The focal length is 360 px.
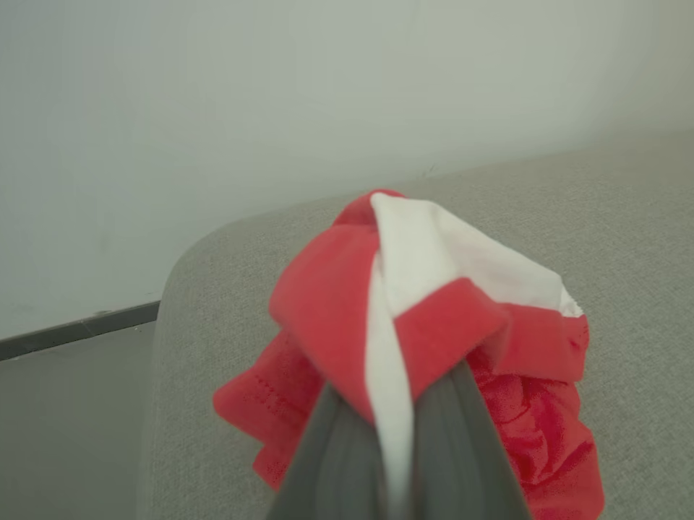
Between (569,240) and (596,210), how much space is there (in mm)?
56

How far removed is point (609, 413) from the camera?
0.180 m

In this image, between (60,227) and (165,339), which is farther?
(60,227)

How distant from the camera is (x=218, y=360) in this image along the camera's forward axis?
0.262 metres

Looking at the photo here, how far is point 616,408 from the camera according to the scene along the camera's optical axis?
0.595ft

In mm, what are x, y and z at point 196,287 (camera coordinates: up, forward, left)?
(-24, 321, 127)

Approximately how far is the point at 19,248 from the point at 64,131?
0.216 meters

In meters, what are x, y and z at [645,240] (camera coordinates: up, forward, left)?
(0.017, 0.266, -0.242)

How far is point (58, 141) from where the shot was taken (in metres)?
0.509

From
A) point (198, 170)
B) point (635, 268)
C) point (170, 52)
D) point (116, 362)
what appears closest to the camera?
point (635, 268)

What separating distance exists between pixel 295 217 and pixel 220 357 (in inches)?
6.43

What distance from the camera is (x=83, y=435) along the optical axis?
2.045 ft

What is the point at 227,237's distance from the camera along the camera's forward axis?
36.6 cm

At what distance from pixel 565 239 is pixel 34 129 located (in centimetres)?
62.7

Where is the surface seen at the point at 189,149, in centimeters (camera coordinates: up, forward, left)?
(15.6, 54.9, 22.1)

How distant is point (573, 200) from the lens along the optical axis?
12.60 inches

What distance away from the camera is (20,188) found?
0.533 m

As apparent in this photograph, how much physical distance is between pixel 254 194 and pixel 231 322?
36.9cm

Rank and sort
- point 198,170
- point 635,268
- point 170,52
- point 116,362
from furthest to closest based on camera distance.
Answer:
point 116,362 > point 198,170 > point 170,52 > point 635,268

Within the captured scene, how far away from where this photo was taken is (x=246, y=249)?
13.74 inches

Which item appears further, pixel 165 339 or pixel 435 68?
pixel 435 68

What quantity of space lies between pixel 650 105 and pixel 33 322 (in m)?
1.199

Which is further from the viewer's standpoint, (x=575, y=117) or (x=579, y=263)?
(x=575, y=117)
